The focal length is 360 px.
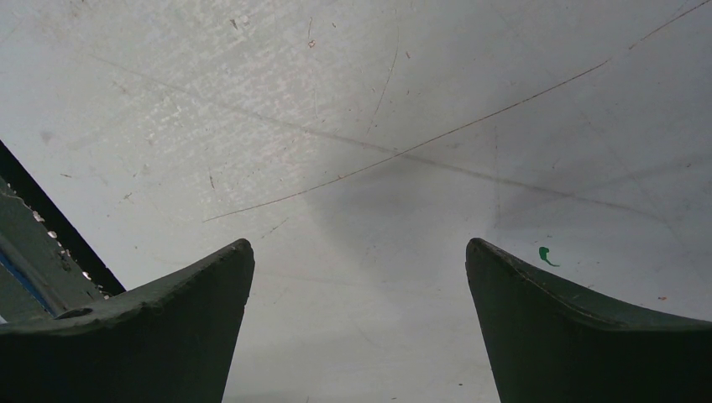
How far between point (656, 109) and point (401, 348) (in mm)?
162

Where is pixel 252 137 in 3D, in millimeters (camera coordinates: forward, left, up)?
(164, 49, 29)

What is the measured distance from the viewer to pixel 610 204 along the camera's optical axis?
0.141 meters

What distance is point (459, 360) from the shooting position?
0.199 metres

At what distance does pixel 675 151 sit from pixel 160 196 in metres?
0.230

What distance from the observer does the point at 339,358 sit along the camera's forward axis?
22.2 cm

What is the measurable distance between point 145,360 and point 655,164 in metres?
0.170

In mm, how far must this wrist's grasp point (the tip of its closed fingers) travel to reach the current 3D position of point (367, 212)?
24

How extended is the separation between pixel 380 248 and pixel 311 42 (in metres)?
0.097

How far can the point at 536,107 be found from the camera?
131 mm

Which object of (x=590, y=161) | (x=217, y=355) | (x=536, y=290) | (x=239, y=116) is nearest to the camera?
(x=536, y=290)

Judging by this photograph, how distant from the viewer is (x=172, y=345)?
0.086m

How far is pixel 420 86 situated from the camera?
13.7 cm

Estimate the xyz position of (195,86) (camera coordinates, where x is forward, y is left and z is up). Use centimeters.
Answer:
(15.8, 7.2, 5.1)

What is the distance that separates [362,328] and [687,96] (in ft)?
0.572

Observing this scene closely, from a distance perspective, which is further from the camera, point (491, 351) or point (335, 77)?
point (335, 77)

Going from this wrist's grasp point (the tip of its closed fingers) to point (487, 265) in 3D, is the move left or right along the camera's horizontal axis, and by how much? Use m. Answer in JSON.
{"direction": "right", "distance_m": 0.044}

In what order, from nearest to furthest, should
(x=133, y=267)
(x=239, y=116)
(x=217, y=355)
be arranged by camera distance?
(x=217, y=355), (x=239, y=116), (x=133, y=267)

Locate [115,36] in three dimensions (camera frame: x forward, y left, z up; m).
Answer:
(0.156, 0.107, 0.072)

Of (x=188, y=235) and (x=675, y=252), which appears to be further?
(x=188, y=235)

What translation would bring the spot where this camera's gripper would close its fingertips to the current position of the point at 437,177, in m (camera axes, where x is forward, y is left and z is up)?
(0.003, -0.034, 0.028)

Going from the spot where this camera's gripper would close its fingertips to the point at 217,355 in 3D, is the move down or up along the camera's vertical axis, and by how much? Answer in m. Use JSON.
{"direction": "down", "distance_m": 0.030}

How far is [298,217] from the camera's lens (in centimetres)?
17.9

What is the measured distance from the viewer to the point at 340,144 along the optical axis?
0.156m

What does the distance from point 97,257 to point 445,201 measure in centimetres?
22.3

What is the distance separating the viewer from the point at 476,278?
0.136 meters

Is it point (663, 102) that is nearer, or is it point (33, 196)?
point (663, 102)
